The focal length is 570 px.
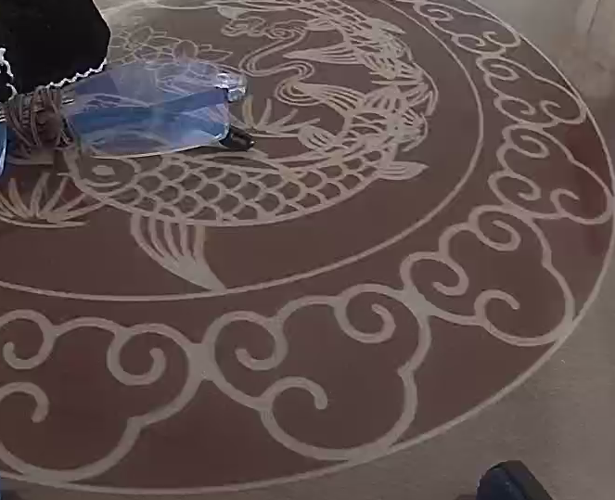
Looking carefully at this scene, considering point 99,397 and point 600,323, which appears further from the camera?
point 600,323

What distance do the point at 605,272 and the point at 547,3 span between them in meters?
0.223

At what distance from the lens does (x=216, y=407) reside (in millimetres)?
124

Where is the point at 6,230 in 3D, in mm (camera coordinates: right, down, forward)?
(-88, -7, 152)

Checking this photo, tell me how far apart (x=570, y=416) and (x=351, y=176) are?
0.318ft

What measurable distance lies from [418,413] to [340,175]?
3.17 inches

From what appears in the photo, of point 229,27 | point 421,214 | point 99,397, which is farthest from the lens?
point 229,27

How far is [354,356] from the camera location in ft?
0.449

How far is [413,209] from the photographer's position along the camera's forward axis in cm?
17.3

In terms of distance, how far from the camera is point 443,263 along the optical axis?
15.9 centimetres

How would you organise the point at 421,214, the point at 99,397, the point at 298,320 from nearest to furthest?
the point at 99,397, the point at 298,320, the point at 421,214

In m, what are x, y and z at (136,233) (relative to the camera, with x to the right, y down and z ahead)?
(-0.048, -0.005, 0.156)

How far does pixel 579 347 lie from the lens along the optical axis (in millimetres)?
146

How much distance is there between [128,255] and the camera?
0.492 feet

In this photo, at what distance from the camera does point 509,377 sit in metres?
0.137

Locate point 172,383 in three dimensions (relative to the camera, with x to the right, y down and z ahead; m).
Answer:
(-0.031, 0.031, 0.127)

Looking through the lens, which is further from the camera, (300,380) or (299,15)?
(299,15)

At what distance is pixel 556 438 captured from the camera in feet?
0.417

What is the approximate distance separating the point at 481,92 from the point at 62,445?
201 millimetres

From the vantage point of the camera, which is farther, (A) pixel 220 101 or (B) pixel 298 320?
(A) pixel 220 101

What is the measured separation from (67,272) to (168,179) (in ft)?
0.145

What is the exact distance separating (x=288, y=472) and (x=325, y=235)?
0.070 meters

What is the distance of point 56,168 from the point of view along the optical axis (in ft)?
0.560
